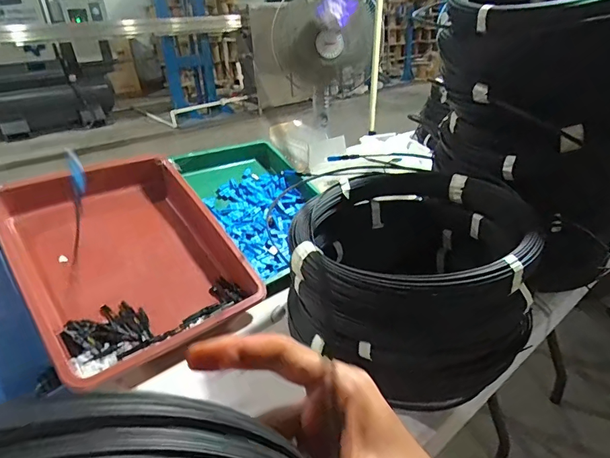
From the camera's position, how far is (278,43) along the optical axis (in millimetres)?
1708

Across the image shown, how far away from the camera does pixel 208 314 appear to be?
603 mm

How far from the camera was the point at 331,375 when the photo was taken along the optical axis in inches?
8.14

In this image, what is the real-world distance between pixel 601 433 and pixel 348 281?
3.972 ft

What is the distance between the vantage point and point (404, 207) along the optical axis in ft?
2.025

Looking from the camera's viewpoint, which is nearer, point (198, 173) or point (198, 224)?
point (198, 224)

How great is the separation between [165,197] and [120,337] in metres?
0.264

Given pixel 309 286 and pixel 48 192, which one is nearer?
pixel 309 286

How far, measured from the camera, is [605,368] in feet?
4.500

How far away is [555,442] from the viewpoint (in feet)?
3.915

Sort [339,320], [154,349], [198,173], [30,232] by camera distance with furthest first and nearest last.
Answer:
1. [198,173]
2. [30,232]
3. [154,349]
4. [339,320]

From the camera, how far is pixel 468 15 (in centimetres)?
54.5

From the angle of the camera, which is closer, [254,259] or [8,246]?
[8,246]

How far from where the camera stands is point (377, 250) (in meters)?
0.646

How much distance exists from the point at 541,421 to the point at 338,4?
1.462 metres

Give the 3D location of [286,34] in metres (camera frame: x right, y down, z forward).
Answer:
(-0.070, -0.764, 1.668)

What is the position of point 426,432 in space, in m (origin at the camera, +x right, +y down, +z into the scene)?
(0.129, 0.216, 0.444)

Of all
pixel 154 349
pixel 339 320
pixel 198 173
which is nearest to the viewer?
pixel 339 320

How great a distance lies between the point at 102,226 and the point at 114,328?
0.195 meters

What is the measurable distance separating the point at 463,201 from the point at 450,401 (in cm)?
26.0

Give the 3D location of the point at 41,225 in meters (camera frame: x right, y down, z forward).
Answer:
(-0.388, -0.004, 0.646)

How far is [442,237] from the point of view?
24.86 inches

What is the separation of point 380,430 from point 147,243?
574 mm
